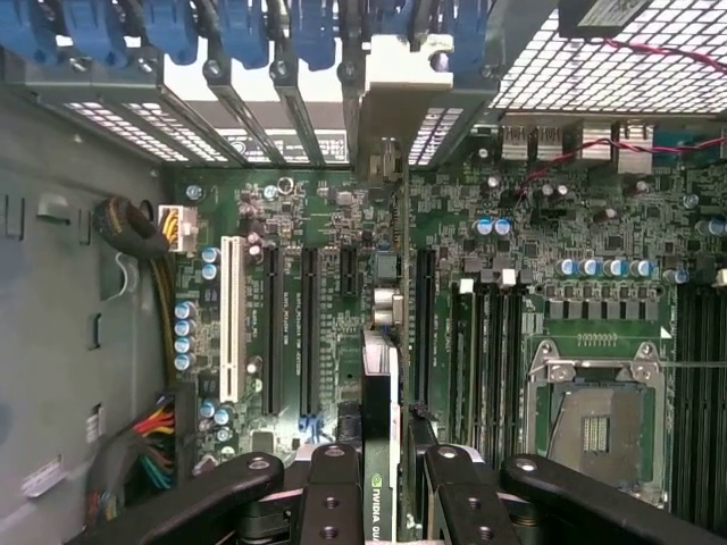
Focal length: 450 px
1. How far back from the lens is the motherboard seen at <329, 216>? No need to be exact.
About 24 cm
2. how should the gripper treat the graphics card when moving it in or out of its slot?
Hold it firmly without squeezing the components and move it straight along the slot direction, without tilting or twisting it.
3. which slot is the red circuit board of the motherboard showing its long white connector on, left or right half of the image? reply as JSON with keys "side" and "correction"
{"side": "left", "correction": "the motherboard's circuit board is green, not red"}
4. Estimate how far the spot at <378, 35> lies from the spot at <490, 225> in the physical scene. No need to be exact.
About 13 cm
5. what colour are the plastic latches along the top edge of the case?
They're blue.
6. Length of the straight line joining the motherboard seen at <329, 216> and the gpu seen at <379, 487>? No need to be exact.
About 15 cm
